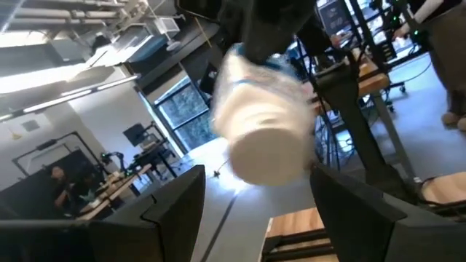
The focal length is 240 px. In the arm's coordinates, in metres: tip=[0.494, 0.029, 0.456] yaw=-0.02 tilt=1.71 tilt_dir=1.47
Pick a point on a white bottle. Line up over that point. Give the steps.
White bottle: at (263, 113)
Going straight down, the gripper lands at: (257, 174)
Gap right in the picture ≈ 0.016 m
Gap up in the picture ≈ -0.004 m
Picture right, in the arm's axes = (cos(yaw), sin(yaw)) = (cos(-0.02), sin(-0.02)) = (1.000, -0.020)
Picture up, in the arm's axes = (-sin(yaw), cos(yaw)) = (0.020, 1.000)
Move = gap right × picture right + gap up × picture up = 0.016 × (1.000, -0.020) + (-0.004) × (0.020, 1.000) = (0.016, -0.004) m
Goal = tip + move = (0.494, 0.029) + (0.016, -0.004) = (0.510, 0.025) m
Length of the move = √(0.016² + (-0.004)²) = 0.016 m
Already lined up (within 0.02 m)? 0.016 < 0.02, so yes
